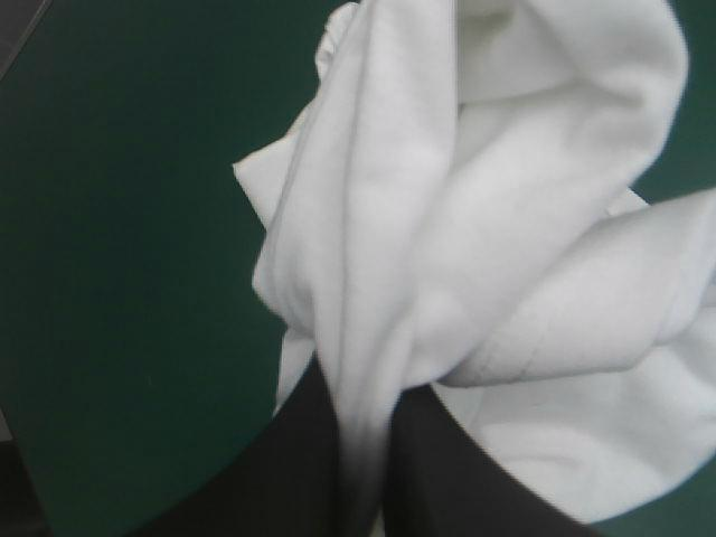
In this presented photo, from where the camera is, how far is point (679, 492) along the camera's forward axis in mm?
222

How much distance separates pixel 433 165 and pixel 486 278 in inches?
0.93

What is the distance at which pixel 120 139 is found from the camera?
17.23 inches

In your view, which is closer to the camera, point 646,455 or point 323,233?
point 323,233

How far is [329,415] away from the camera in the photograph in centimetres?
8.9

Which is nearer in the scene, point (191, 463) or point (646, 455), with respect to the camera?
point (646, 455)

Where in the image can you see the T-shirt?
(481, 224)

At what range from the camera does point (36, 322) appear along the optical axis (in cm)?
44.0

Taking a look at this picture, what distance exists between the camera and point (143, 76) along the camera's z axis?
44.0 cm

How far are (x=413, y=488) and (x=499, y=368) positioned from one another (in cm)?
4.8

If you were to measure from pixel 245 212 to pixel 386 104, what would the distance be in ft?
0.893

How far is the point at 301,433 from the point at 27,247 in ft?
1.530

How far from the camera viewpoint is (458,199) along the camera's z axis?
108 millimetres

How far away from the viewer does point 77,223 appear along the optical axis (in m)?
0.441

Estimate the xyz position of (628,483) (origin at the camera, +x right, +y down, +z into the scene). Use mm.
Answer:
(111, 99, 229)

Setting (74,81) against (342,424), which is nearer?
(342,424)

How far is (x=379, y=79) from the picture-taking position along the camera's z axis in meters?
0.102

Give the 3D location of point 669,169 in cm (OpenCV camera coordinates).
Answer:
(13.9, -3.2, 24.8)
